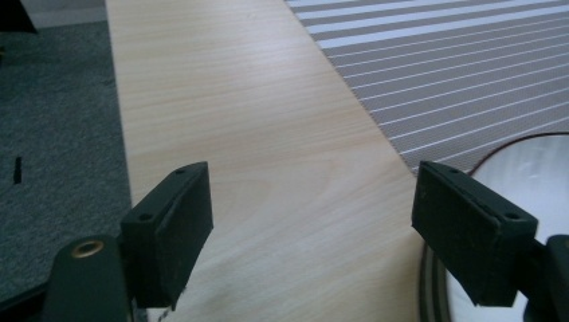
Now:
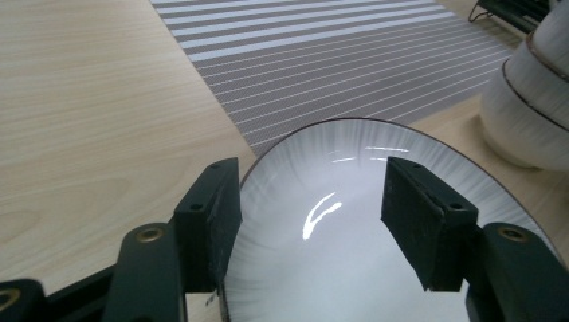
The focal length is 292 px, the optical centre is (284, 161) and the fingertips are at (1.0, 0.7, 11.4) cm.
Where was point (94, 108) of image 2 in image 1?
[226, 94]
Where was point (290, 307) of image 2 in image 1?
out of view
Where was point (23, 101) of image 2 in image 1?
[159, 83]
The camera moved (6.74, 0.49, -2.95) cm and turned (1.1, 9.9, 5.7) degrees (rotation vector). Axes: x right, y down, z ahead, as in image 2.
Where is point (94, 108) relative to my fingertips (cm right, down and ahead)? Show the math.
In image 1: (226, 94)
Lens distortion: small
With the camera's turn undone = (226, 94) rotated by (-1.1, -9.9, -5.7) degrees = (165, 105)
Parallax in x = 165 − 94 = 71 px
Pixels from centre = 165 − 284 = -119 px
Depth = (focal length × move right − pixels from centre × move ahead) / parallax = (292 × 6.74 − (-119) × (-2.95)) / 71 = (1968.08 − 351.05) / 71 = 1617.03 / 71 = 22.8 cm
Right of the camera ≈ -15.0 cm
Down from the camera ≈ -4.2 cm
Offset = (right, down, depth) − fingertips = (-15.0, -4.2, 22.8) − (1.0, 0.7, 11.4) = (-16.0, -4.9, 11.4) cm
Between the fingers? no
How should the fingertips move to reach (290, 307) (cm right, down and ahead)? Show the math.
In image 1: out of view, so can't triangulate
Depth ≈ 15.2 cm
Right of the camera = (x − centre x) × depth / focal length = (290 − 284) × 15.2 / 292 = 0.3 cm
Down from the camera = (y − centre y) × depth / focal length = (307 − 161) × 15.2 / 292 = 7.6 cm
Offset = (right, down, depth) − fingertips = (0.3, 7.6, 15.2) − (1.0, 0.7, 11.4) = (-0.7, 6.9, 3.8) cm
Between the fingers? no
